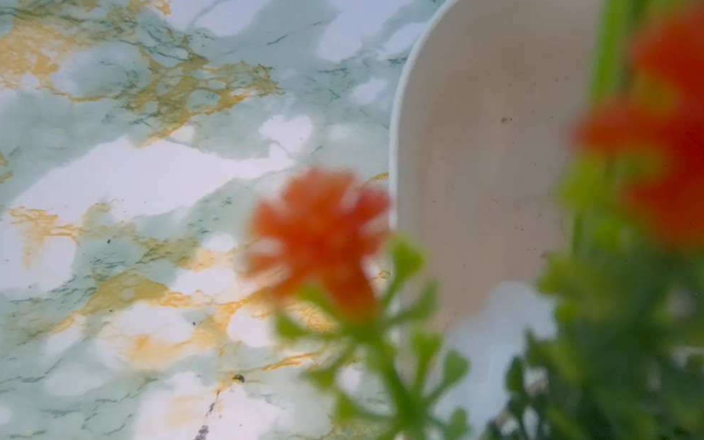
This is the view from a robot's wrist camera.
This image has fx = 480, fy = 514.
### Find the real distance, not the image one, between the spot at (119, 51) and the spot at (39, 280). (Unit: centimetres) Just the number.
9.2

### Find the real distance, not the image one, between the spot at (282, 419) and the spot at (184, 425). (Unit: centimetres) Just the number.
4.0

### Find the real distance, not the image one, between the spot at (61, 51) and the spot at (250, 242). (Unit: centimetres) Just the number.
10.1

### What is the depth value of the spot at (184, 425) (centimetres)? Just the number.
21.4

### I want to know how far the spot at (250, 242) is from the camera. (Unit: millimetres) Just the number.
211

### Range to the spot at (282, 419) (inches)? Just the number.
8.2

